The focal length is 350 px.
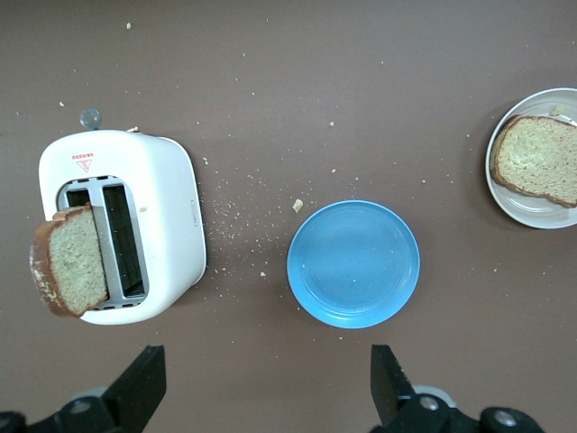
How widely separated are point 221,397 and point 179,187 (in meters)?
0.368

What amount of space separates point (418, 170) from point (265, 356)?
38.5 cm

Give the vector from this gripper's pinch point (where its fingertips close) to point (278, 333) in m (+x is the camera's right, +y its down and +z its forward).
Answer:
(-0.012, 0.122, 0.405)

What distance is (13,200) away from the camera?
550mm

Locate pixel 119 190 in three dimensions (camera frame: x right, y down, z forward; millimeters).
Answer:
(-204, -35, 412)

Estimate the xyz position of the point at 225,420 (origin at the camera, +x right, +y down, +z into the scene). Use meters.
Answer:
(-0.113, 0.343, 0.594)

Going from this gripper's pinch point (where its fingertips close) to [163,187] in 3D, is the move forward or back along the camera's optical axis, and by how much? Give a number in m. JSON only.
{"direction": "forward", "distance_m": 0.239}

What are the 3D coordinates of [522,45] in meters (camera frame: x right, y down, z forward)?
(0.332, -0.251, 0.498)

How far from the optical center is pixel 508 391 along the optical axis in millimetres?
572

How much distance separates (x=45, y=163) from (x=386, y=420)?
416 mm

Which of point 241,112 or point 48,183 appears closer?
point 48,183

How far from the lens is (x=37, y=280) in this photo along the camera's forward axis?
31.9 cm

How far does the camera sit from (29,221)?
0.554 m

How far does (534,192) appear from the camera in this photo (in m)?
0.507

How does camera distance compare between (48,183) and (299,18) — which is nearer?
(48,183)

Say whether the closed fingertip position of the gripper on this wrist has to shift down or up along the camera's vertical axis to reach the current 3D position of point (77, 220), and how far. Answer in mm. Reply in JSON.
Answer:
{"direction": "up", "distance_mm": 62}

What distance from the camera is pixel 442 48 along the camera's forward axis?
502mm

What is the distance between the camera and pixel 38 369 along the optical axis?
59.0cm

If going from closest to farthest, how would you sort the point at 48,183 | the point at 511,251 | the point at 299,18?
the point at 48,183, the point at 299,18, the point at 511,251

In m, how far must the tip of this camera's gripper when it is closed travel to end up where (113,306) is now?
0.308

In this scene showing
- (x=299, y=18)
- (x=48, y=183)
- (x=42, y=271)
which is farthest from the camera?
(x=299, y=18)

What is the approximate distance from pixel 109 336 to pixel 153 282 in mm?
270

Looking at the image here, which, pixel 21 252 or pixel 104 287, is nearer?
pixel 104 287

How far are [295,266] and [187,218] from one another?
175 mm

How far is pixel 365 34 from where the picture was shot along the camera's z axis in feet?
1.647

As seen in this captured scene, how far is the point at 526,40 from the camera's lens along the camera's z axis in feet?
1.631

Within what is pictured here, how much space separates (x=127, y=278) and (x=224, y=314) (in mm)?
192
